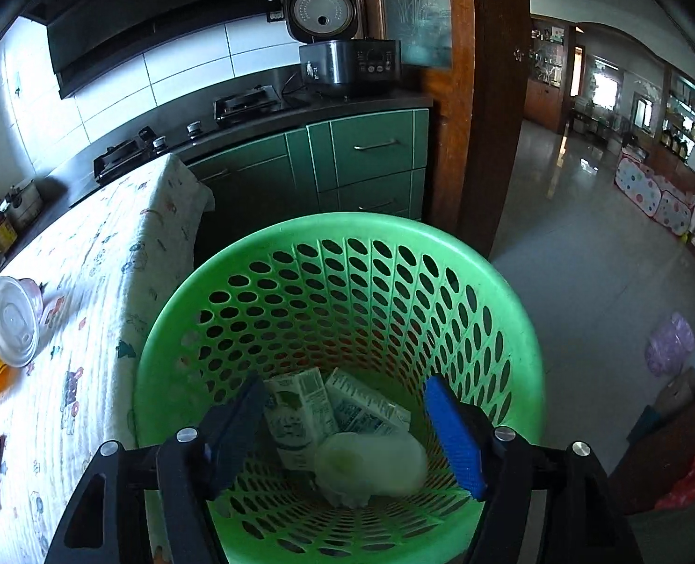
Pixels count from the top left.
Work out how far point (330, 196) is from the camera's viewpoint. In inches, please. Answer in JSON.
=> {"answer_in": 32.5}
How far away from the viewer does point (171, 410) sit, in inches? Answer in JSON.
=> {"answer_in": 6.1}
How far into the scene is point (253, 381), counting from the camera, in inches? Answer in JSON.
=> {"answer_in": 4.1}
